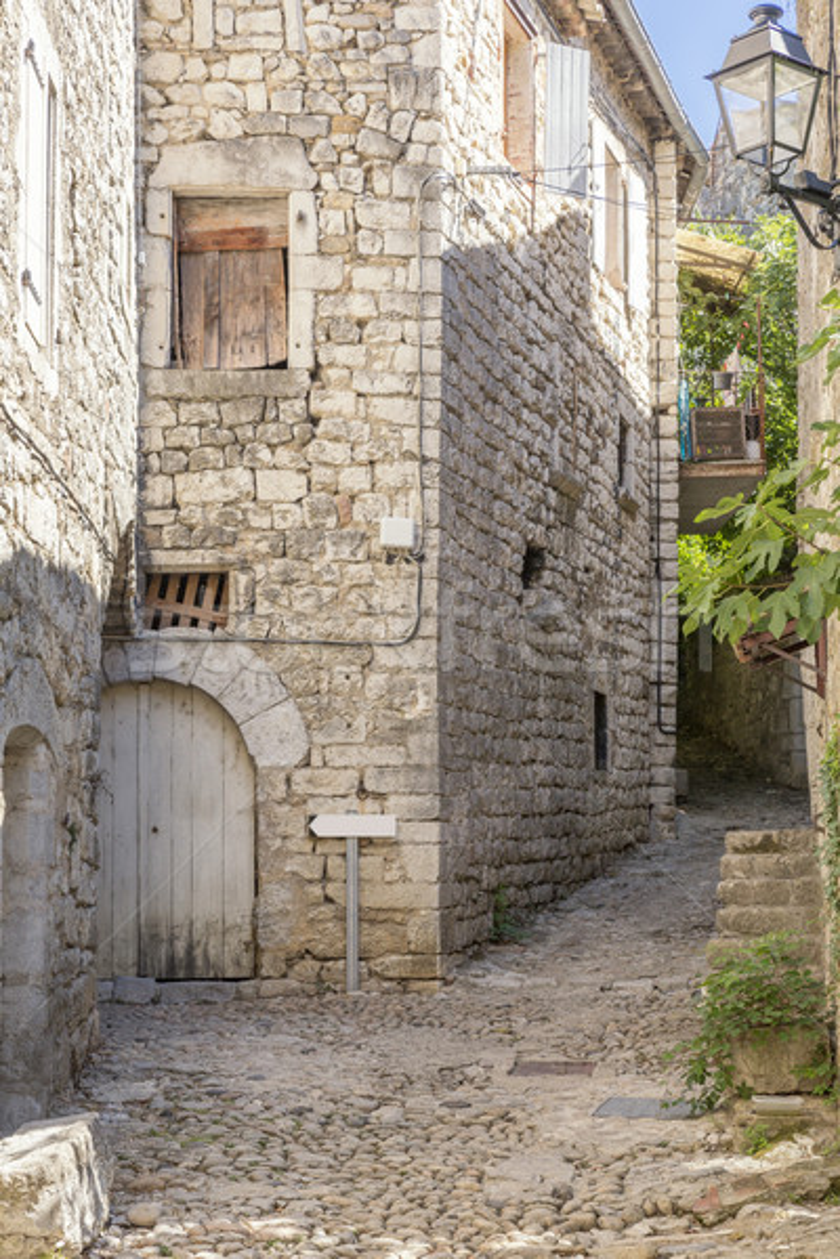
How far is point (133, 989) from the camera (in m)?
8.55
